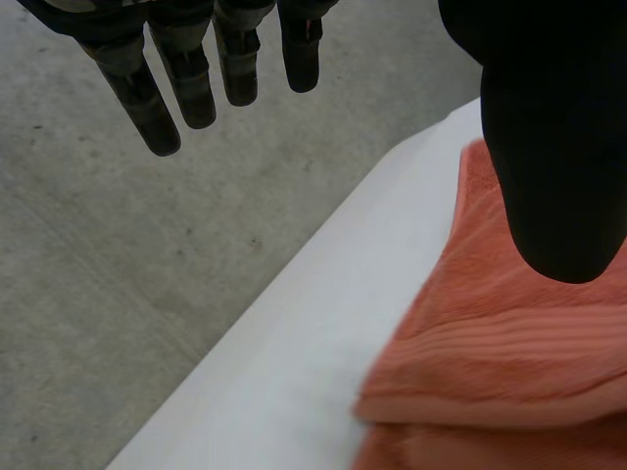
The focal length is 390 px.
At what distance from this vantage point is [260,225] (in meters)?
0.73

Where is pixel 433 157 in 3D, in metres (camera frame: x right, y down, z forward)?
(0.197, -0.134, 0.635)

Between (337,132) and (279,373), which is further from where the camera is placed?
(337,132)

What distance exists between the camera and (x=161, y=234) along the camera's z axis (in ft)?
2.07

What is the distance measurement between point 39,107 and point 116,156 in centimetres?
12.0

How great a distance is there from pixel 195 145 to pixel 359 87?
0.44 meters

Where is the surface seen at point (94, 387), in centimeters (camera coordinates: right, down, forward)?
(-31.5, 21.4, 54.7)

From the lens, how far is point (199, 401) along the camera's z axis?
0.49 m

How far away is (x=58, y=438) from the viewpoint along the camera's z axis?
0.52 meters

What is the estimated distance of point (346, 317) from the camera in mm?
398

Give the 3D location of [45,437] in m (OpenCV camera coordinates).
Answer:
(-0.359, 0.266, 0.510)

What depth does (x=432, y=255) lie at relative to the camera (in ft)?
1.25

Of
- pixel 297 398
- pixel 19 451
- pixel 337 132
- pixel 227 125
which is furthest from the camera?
pixel 337 132

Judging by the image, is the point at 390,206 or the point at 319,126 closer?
the point at 390,206

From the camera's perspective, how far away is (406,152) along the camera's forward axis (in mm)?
806

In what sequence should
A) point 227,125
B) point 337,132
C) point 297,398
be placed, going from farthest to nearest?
1. point 337,132
2. point 227,125
3. point 297,398

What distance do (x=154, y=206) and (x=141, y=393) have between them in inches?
11.52

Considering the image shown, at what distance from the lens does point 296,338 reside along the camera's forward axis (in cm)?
44.3

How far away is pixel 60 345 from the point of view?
53.4 centimetres

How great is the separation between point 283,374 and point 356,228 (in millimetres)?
289

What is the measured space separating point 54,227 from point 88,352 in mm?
187

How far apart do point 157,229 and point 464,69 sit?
103.7 cm
